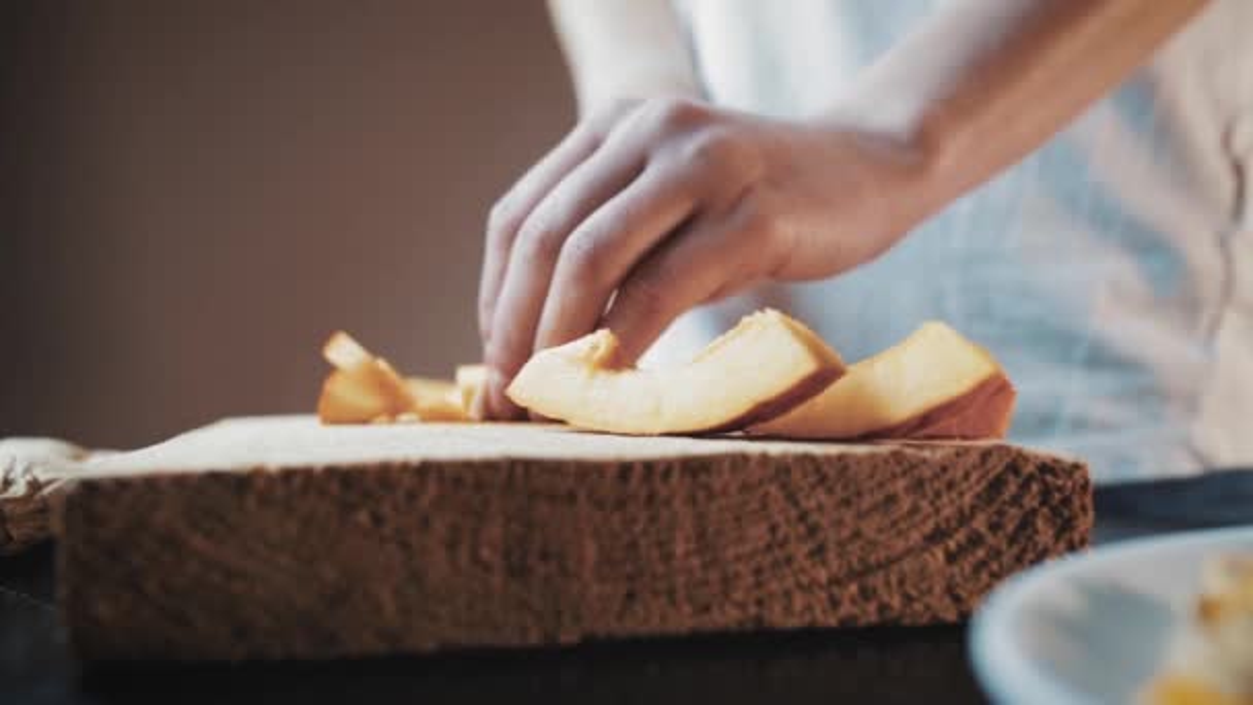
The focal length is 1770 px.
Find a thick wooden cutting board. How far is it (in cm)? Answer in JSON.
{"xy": [532, 541], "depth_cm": 43.4}
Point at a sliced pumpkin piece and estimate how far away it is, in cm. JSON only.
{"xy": [689, 388], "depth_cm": 48.4}
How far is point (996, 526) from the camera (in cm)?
46.0
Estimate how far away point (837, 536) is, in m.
0.450
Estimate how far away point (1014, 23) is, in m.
0.699
